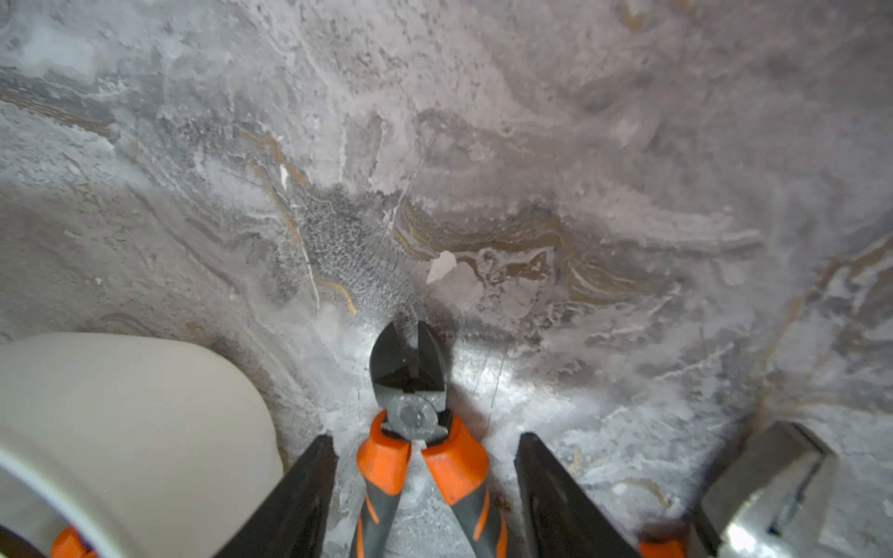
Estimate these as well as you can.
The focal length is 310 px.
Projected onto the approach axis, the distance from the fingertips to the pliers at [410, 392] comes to 16 millimeters.
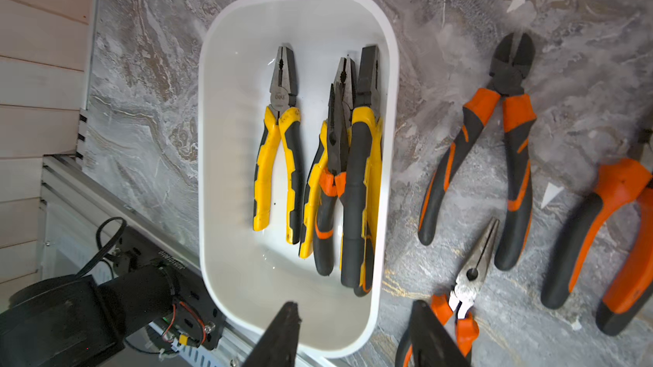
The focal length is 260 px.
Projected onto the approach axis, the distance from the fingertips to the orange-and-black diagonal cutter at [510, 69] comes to 132 millimeters.
